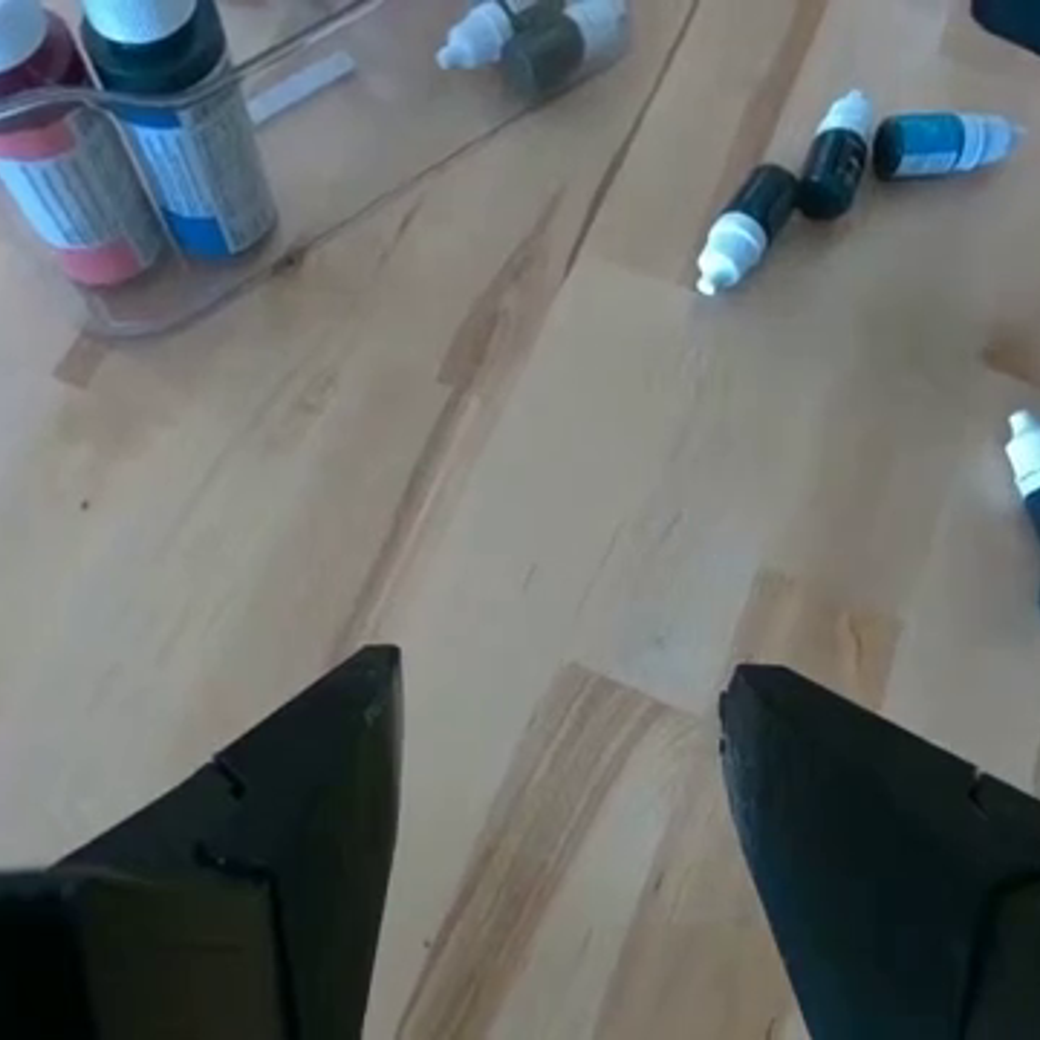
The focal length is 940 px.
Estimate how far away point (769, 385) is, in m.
0.29
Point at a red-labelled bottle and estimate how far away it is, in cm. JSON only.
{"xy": [1, 44], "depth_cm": 21.5}
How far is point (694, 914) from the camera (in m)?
0.24
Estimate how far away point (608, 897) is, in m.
0.24
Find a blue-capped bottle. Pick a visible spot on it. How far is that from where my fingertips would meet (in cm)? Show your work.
Where the fingertips would meet: pixel (574, 693), depth: about 11.0 cm
Blue-capped bottle: pixel (154, 41), depth: about 22.6 cm
Ahead = object depth - fingertip depth = 22.6 - 11.0 = 11.6 cm
Right of the fingertips: about -9.1 cm
Down from the fingertips: about -13.8 cm
Total distance = sqrt(ahead^2 + right^2 + down^2) = sqrt(11.6^2 + (-9.1)^2 + (-13.8)^2) = 20.2 cm
